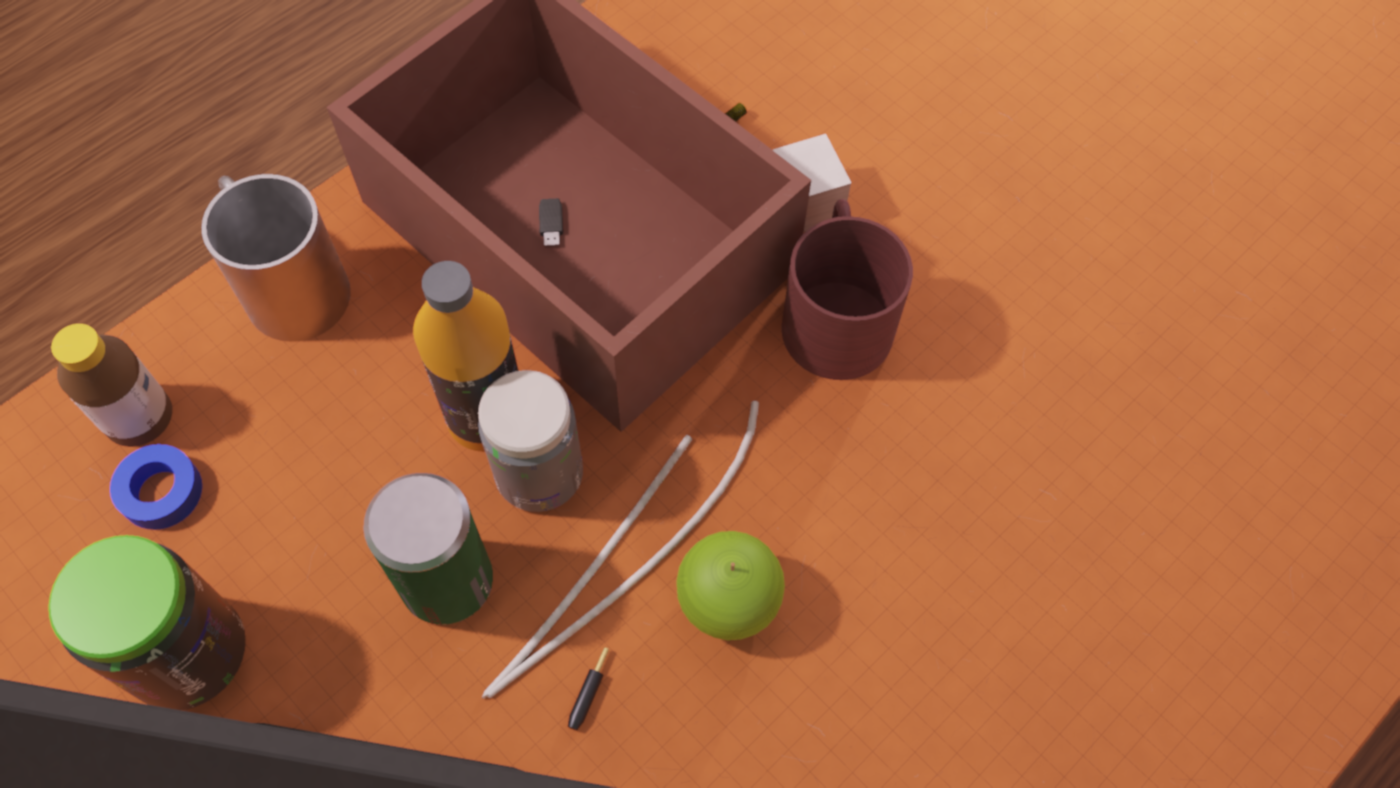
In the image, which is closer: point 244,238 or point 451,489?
point 451,489

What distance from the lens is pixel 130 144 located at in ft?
6.738

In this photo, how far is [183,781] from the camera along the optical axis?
1.444ft

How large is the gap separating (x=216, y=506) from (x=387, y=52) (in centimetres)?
139.3

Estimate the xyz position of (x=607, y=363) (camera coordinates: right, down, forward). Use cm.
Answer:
(-6.3, -2.1, 87.3)

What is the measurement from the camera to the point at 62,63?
2126 mm

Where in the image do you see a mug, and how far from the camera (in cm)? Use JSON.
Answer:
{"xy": [268, 235], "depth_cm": 99.1}

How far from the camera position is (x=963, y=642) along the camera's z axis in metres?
0.892

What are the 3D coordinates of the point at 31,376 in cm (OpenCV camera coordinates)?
(-97.3, -2.5, 186.5)

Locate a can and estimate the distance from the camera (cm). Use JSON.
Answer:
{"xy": [429, 547], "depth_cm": 78.9}

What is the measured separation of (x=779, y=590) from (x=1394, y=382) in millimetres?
521

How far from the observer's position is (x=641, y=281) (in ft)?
3.335

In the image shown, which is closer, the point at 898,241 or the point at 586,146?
the point at 898,241

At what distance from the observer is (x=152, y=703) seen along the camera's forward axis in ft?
2.757

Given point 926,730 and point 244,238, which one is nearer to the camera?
point 926,730

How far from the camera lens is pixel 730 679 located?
878 millimetres

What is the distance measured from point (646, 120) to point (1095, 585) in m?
0.492

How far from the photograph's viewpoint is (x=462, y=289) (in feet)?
2.601

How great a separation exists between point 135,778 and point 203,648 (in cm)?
37.1
